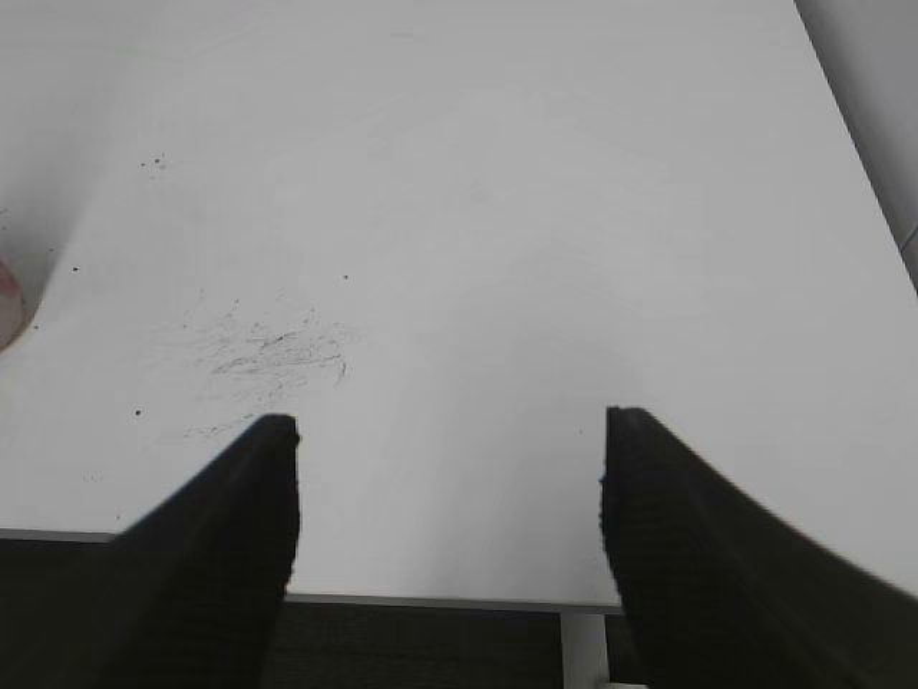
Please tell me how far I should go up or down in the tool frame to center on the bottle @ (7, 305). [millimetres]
down: 85 mm
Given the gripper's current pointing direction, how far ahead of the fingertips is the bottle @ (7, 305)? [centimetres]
27.4 cm
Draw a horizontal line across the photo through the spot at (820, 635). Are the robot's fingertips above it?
yes
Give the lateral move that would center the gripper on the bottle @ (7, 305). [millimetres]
left: 247 mm
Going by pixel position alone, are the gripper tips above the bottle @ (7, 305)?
no
